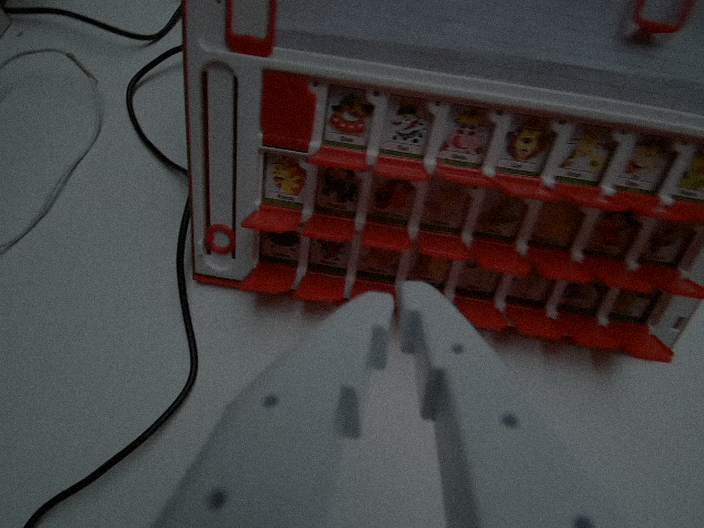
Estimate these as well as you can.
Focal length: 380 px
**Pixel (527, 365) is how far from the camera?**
24.3 cm

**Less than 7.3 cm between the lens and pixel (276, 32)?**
Nope

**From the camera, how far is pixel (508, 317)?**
23.3 cm

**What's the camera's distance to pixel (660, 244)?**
21.7 cm

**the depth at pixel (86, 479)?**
19.9 cm

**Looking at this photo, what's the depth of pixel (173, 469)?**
21.4 cm

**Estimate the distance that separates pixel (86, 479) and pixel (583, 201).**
29.4 cm

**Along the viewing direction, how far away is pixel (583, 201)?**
19.0 cm

